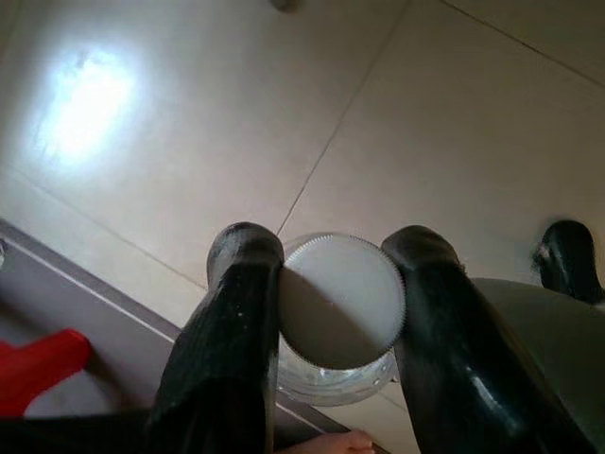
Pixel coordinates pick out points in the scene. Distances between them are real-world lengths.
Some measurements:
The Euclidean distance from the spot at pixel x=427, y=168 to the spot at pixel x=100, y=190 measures 59 centimeters.
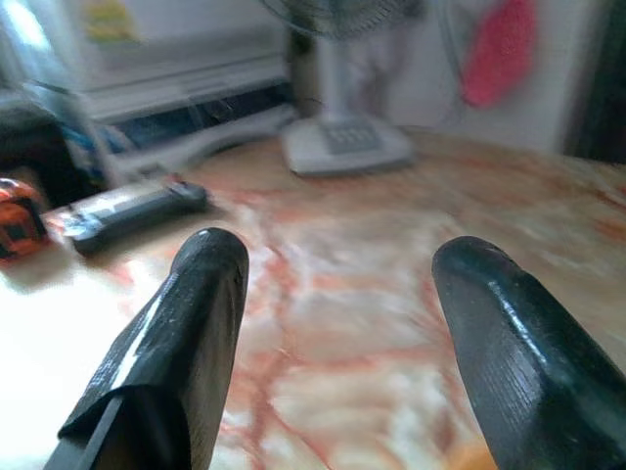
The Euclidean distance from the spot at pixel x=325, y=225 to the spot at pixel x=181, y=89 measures 64 centimeters.
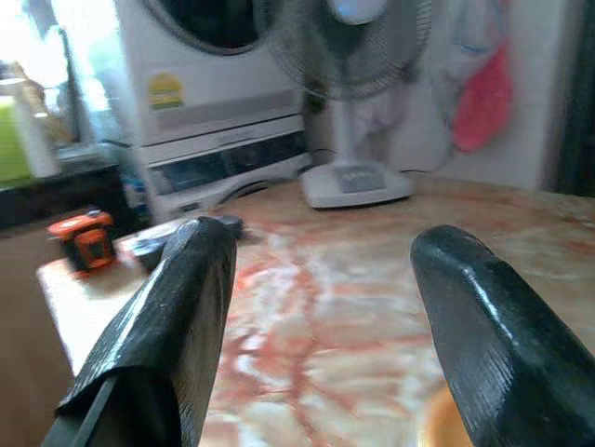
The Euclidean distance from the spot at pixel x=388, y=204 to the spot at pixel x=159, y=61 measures 67 centimeters.
